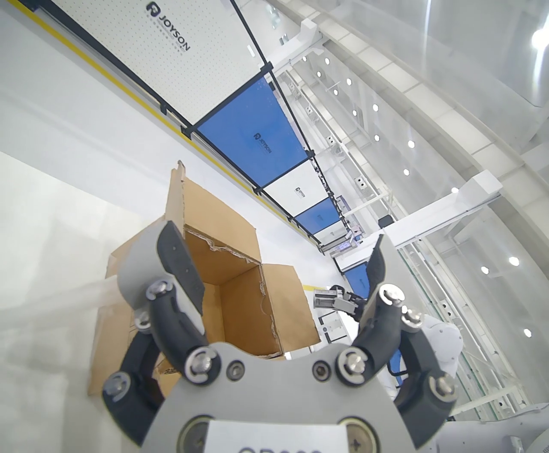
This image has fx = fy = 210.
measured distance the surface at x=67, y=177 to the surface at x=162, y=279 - 135.8 cm
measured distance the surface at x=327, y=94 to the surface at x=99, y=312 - 906.2 cm
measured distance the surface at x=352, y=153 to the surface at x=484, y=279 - 569.8 cm
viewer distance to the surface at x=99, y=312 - 33.0 cm
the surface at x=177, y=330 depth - 7.2 cm
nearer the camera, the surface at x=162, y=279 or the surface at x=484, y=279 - the surface at x=162, y=279
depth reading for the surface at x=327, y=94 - 749.8 cm
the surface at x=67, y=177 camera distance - 95.9 cm
